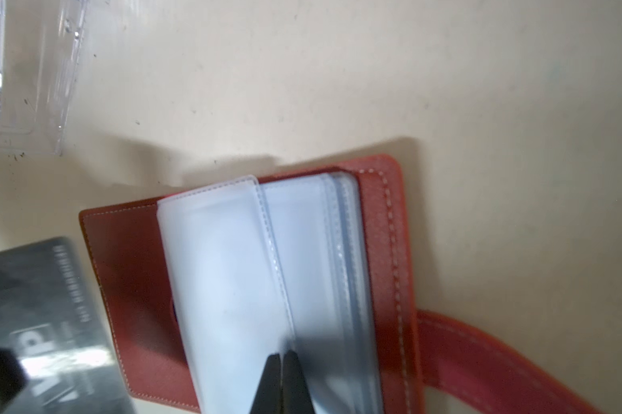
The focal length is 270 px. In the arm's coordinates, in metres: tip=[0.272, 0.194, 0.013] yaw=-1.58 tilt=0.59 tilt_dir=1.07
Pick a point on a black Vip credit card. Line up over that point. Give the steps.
Black Vip credit card: pixel (19, 304)
Where the gripper would land: (288, 359)
Gap right in the picture ≈ -0.093 m
Gap up in the picture ≈ 0.016 m
Picture right, in the arm's axes = (cos(yaw), sin(yaw)) = (cos(-1.58), sin(-1.58)) = (-0.009, -1.000)
Picture up, in the arm's axes = (-sin(yaw), cos(yaw)) = (1.000, -0.009)
Move = gap right · picture right + gap up · picture up = -0.093 · (-0.009, -1.000) + 0.016 · (1.000, -0.009) = (0.017, 0.093) m
New position = tip + move = (0.272, 0.194) + (0.017, 0.093) = (0.289, 0.287) m
Distance to move = √(0.017² + 0.093²) = 0.095 m
Lined up before moving (within 0.02 m)? 0.095 ≥ 0.02, so no
